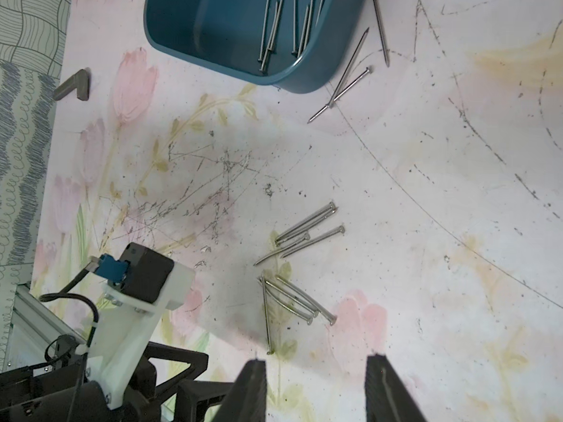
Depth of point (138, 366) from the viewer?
approximately 251 millimeters
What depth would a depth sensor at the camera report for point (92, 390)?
approximately 229 millimeters
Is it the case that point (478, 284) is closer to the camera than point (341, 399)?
yes
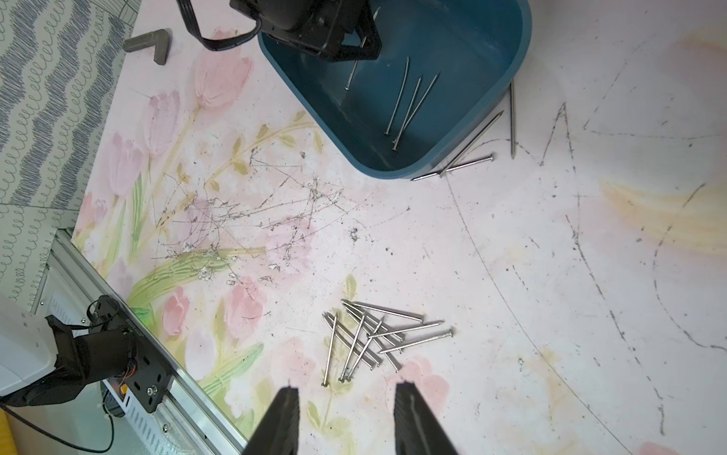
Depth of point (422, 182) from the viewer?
approximately 307 millimeters
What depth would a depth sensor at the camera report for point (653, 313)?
approximately 238 millimeters
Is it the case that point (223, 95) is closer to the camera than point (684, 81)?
no
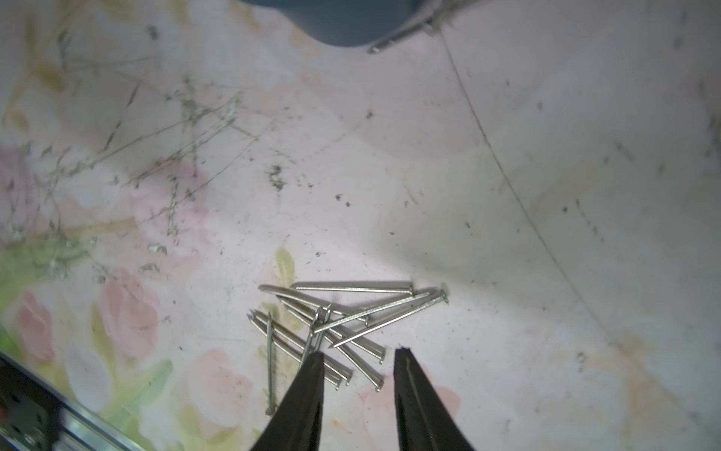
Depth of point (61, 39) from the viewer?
approximately 168 millimeters
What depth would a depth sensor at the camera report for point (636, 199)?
approximately 107 millimeters
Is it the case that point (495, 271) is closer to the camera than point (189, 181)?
yes
